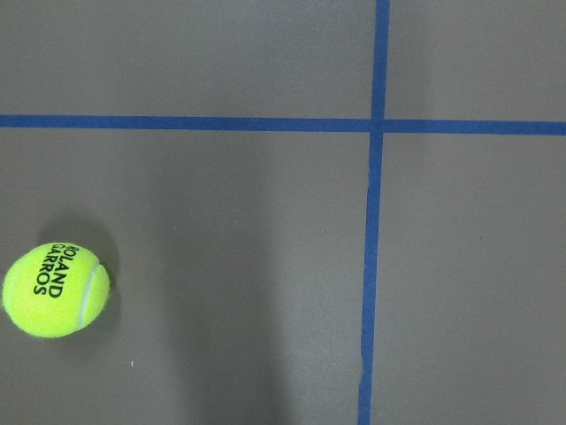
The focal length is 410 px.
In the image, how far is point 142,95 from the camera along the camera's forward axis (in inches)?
12.64

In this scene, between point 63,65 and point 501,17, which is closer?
point 501,17

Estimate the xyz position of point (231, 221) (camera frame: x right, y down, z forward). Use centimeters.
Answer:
(-4.1, 0.9, 32.6)

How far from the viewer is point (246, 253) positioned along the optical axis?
1.074 ft

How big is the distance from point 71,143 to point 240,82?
0.145m

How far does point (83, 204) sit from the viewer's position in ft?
1.088

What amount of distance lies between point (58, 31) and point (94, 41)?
0.098 ft

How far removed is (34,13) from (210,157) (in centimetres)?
18.0

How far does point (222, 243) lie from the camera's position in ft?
1.075

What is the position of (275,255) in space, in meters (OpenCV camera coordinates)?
(-0.006, 0.035, 0.326)

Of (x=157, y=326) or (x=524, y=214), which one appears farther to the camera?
(x=157, y=326)

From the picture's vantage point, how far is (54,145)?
329 millimetres

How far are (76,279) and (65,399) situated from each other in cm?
13.8

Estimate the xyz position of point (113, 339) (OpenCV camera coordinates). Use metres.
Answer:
(-0.141, 0.107, 0.340)

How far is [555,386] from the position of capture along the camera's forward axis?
0.321m

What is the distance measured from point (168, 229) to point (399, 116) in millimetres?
202

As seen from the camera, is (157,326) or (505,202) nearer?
(505,202)

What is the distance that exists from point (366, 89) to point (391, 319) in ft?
0.590

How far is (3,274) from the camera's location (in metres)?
0.341

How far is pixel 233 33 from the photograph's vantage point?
1.025 ft

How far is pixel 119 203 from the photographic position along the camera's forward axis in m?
0.330
